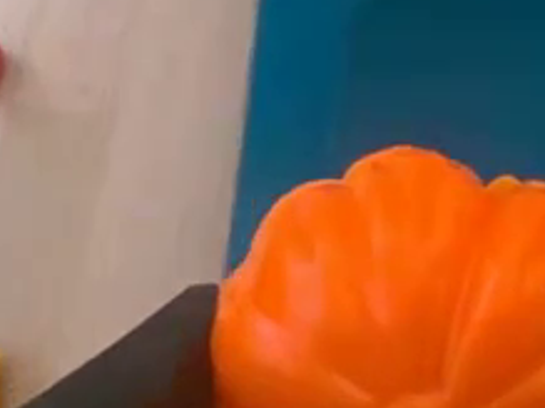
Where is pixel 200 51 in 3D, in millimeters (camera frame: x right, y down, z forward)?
(-26, -57, 305)

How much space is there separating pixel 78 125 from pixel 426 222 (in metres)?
0.241

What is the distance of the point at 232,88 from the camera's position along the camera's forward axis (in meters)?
0.298

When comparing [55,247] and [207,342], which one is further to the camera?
[55,247]

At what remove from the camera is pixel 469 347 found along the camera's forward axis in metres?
0.081

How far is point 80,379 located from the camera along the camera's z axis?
77 millimetres

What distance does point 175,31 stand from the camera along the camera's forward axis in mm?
310

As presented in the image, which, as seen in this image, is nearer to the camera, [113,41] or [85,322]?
[85,322]

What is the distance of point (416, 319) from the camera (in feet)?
0.273

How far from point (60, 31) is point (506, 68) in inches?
6.75

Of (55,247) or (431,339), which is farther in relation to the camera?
(55,247)

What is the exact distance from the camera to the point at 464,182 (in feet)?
0.310

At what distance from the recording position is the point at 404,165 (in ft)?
0.317

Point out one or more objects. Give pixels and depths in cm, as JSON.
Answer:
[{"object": "orange ribbed toy fruit", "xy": [436, 386], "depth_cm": 8.2}]

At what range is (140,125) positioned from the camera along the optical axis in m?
0.304

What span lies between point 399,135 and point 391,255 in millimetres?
191

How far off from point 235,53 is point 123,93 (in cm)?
4.5

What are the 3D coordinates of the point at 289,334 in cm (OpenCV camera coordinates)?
(0.2, 1.4, 8.7)
